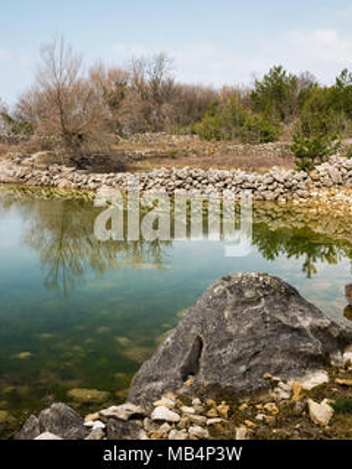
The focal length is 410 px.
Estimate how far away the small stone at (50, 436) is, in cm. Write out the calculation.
Endpoints: (33, 438), (63, 438)
True span ≈ 18.9 cm
Span in the image = 63 - 33 = 30 px
Depth = focal length × true span / span in the image = 410 × 18.9 / 30 = 258.3 cm
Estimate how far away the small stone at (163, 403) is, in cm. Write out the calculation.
Endpoints: (153, 403), (175, 407)
True span ≈ 16.0 cm
Span in the image = √((175 - 153)² + (407 - 403)²) = 22 px
Depth = focal length × true span / span in the image = 410 × 16.0 / 22 = 298.2 cm
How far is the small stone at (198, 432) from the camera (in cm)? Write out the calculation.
Endpoints: (188, 432), (208, 432)
True span ≈ 13.1 cm
Span in the image = 208 - 188 = 20 px
Depth = focal length × true span / span in the image = 410 × 13.1 / 20 = 268.6 cm
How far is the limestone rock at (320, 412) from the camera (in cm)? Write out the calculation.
Endpoints: (308, 411), (334, 411)
True span ≈ 17.3 cm
Span in the image = 334 - 308 = 26 px
Depth = focal length × true span / span in the image = 410 × 17.3 / 26 = 272.8 cm
